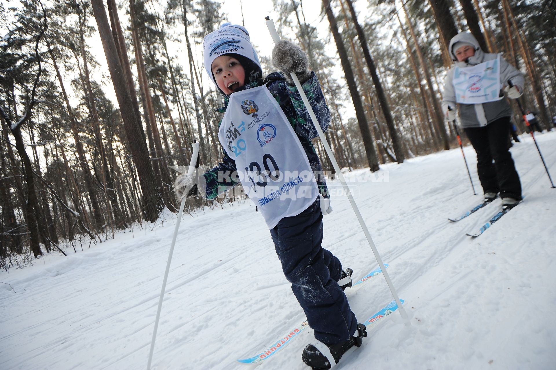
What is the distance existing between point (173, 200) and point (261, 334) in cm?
756

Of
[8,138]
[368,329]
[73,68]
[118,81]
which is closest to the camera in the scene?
[368,329]

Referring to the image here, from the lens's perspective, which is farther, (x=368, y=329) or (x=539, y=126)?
(x=539, y=126)

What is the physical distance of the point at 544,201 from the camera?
8.25 feet

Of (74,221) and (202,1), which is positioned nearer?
(74,221)

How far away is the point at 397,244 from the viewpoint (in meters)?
2.46

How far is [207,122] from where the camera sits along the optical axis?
16188 millimetres

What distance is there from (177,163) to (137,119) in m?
4.88

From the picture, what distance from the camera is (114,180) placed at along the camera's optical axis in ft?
38.9

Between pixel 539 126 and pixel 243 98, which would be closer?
pixel 243 98

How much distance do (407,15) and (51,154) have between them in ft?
62.7

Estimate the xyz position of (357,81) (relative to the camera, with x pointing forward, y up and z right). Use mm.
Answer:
(18734, 7385, 5699)

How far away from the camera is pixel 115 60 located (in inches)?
314

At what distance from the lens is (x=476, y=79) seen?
121 inches

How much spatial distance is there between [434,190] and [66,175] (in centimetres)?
1428

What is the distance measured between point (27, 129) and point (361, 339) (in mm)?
12025

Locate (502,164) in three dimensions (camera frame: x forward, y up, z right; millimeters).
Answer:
(2873, 228, 2463)

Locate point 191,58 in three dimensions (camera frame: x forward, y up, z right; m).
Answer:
(14.34, 6.92, -4.72)

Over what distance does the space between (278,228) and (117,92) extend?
873cm

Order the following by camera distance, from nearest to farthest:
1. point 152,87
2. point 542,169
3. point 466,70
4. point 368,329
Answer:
point 368,329, point 466,70, point 542,169, point 152,87

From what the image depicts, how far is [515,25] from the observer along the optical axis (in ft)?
51.4

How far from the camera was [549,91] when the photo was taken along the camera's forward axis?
34594mm

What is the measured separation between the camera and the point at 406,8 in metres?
9.18
